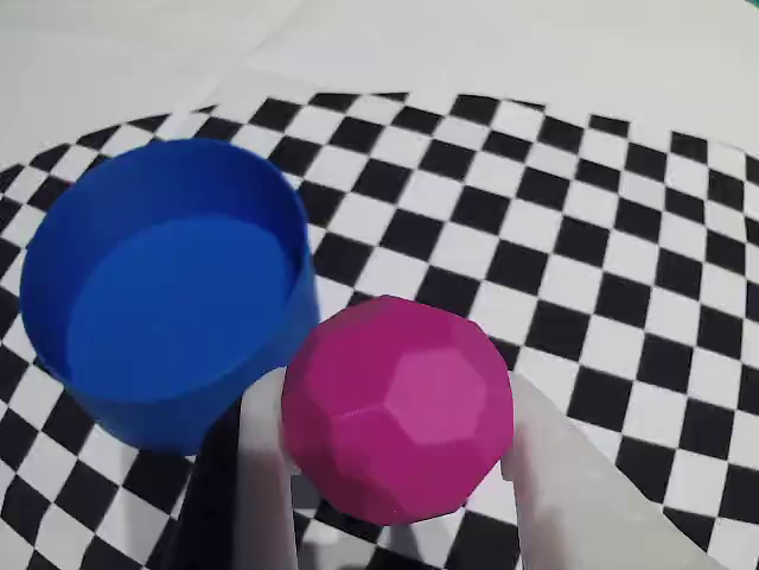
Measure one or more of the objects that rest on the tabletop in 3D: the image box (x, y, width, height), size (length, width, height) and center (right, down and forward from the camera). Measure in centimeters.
1. blue plastic bowl: [20, 139, 299, 315]; [10.3, 9.9, 4.0]; [-7.1, 0.2, 20.2] cm

